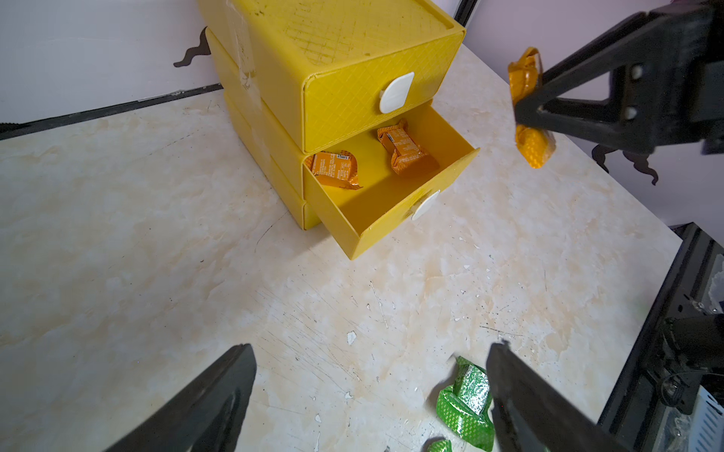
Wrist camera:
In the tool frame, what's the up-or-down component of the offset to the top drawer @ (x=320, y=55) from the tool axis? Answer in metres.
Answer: 0.102 up
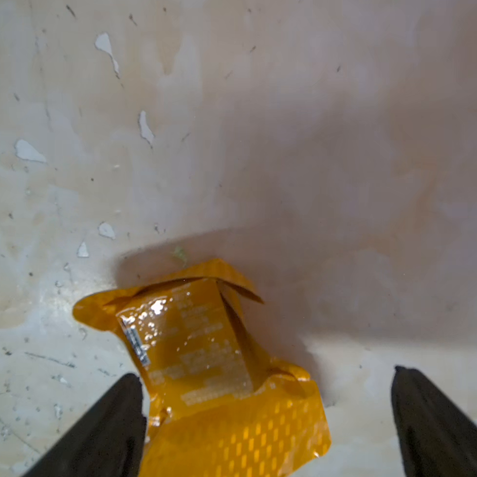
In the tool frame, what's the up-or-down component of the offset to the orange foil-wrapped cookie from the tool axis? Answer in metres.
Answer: 0.028 down
